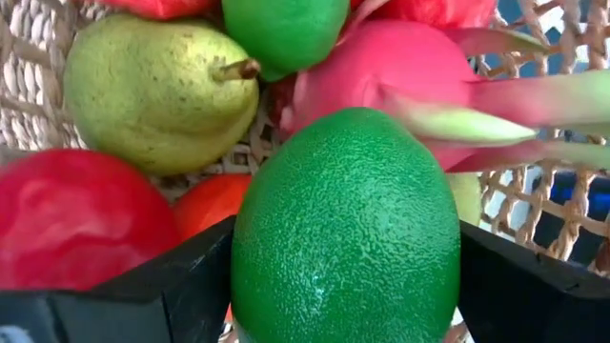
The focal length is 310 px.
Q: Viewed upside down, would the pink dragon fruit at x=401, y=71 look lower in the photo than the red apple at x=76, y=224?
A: yes
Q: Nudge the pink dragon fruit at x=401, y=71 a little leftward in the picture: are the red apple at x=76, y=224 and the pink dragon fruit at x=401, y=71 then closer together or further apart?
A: closer together
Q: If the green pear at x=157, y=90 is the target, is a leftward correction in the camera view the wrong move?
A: no
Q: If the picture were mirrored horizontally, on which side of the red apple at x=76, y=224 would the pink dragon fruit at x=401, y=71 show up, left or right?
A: left
